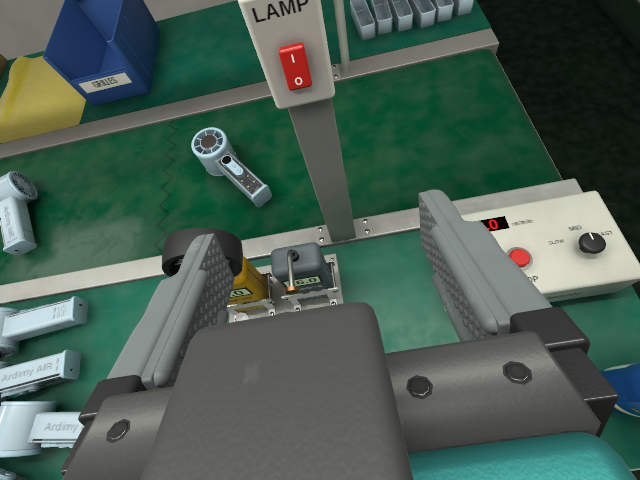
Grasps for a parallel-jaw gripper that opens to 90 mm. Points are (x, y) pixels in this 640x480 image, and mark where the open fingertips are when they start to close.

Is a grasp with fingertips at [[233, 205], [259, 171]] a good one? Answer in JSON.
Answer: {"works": false, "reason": "off_balance"}

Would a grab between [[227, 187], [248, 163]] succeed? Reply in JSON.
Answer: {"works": true}

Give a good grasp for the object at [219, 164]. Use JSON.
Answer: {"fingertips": [[221, 179], [243, 158]]}

